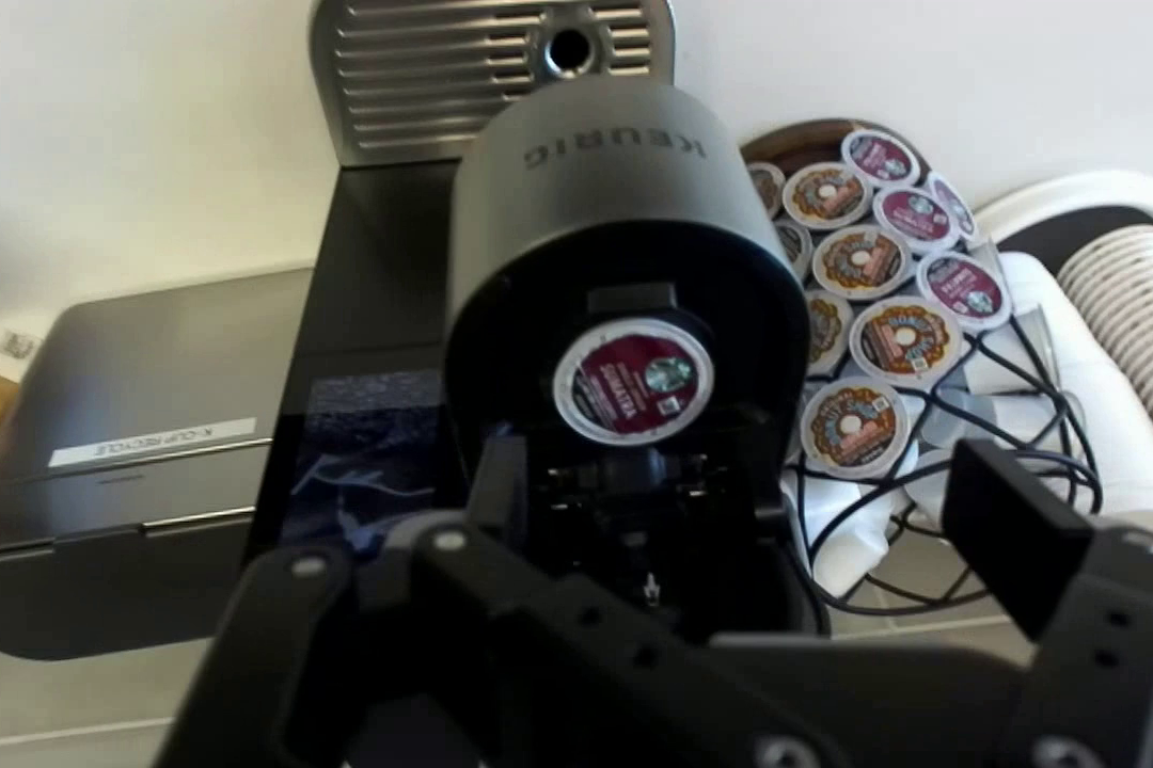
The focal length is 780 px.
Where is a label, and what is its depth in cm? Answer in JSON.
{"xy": [176, 438], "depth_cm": 45.3}
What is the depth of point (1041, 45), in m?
0.50
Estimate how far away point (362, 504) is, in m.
0.29
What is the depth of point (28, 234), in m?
0.52
